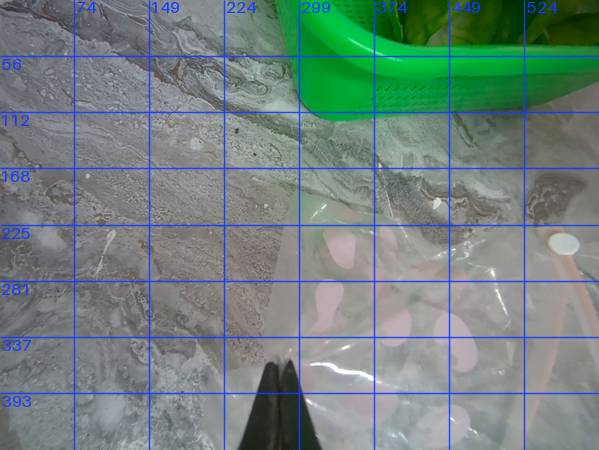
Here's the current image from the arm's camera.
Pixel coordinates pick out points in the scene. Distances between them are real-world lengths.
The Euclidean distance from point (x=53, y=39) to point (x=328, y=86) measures 21 centimeters.
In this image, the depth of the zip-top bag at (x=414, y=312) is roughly 21 centimeters.
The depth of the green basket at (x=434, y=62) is 14 centimeters.
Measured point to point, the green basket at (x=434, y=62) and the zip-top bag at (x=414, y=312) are 16 centimeters apart.
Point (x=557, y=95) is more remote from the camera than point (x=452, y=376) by 6 centimeters.
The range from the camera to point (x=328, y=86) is 18 centimeters.
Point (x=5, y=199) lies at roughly 15 centimeters from the camera.
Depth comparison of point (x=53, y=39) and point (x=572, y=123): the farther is point (x=572, y=123).
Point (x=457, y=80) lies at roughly 19 centimeters from the camera.
